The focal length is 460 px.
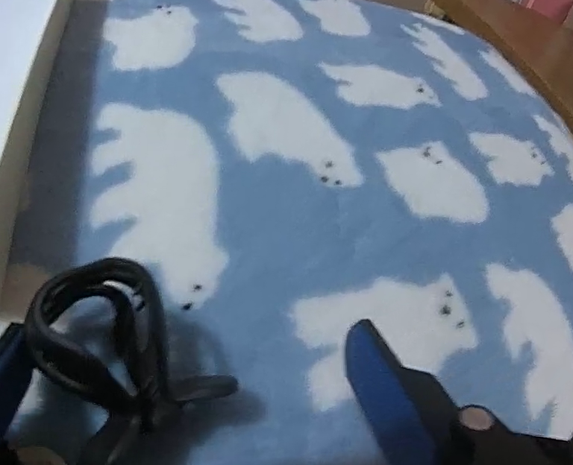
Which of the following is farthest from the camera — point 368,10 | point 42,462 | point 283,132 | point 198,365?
point 368,10

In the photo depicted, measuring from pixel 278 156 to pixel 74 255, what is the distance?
93 mm

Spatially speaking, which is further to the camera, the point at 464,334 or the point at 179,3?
the point at 179,3

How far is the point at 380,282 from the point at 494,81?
24.1 cm

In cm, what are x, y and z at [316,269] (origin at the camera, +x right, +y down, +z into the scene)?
(1.1, 1.3, 16.3)

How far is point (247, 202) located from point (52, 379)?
10.0 cm

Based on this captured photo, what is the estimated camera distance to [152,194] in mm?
160

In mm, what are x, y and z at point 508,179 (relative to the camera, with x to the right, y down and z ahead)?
(128, -27, 239)

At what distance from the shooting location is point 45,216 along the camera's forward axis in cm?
14.1

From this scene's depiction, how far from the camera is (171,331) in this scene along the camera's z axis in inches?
5.24

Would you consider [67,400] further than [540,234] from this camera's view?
No

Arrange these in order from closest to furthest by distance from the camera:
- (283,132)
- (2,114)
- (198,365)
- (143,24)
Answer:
(198,365) → (2,114) → (283,132) → (143,24)

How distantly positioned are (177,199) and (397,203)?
0.09m

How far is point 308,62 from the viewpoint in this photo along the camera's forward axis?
24.3cm

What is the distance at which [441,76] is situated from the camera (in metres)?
0.29

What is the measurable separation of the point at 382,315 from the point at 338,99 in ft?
0.39

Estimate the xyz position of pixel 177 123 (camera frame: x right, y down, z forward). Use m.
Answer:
(-0.045, -0.046, 0.185)

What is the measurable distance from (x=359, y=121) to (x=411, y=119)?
0.04 metres

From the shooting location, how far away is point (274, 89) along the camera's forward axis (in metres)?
0.22

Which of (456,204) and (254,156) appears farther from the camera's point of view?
(456,204)

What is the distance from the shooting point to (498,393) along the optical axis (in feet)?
0.51

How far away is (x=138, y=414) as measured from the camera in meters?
0.10

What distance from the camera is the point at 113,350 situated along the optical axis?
0.12 m
